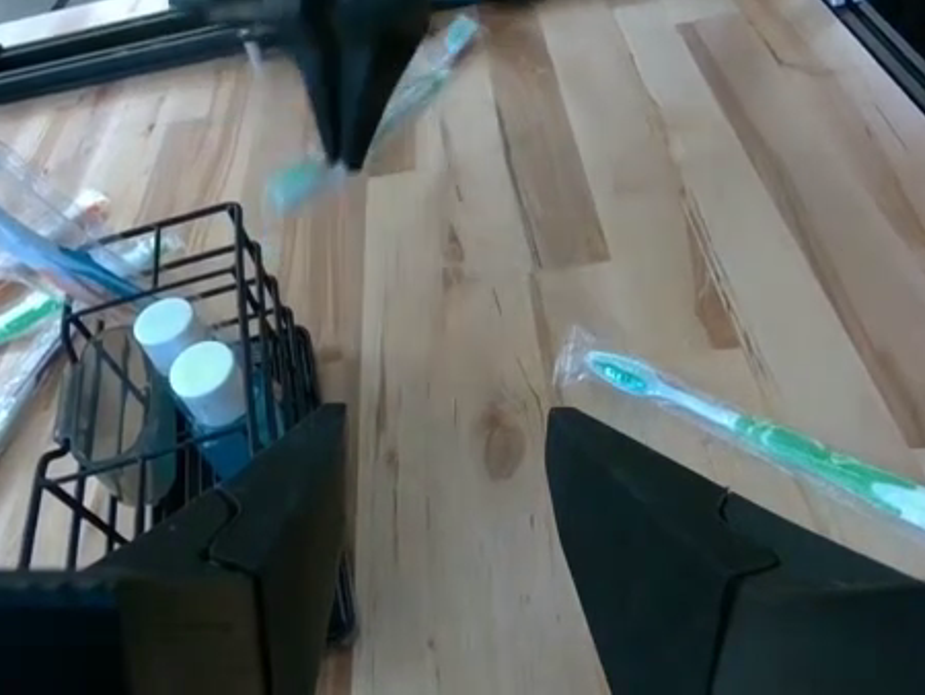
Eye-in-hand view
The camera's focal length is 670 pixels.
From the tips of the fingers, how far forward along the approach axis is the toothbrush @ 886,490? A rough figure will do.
The approach-axis offset between the TCP and the toothbrush @ 886,490 is 11cm.
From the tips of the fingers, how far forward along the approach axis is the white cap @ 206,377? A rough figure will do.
The approach-axis offset between the TCP and the white cap @ 206,377 is 10cm.
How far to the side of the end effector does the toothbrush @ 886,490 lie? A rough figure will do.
Centering the tool tip on the toothbrush @ 886,490 calls for a sideways translation of 17cm right.
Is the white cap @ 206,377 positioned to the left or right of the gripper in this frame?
The side of the gripper that the white cap @ 206,377 is on is the left.
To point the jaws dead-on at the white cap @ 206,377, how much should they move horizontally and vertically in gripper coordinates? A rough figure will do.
In the gripper's frame, pointing the fingers straight at the white cap @ 206,377 calls for a shift of 7cm left and 3cm down.
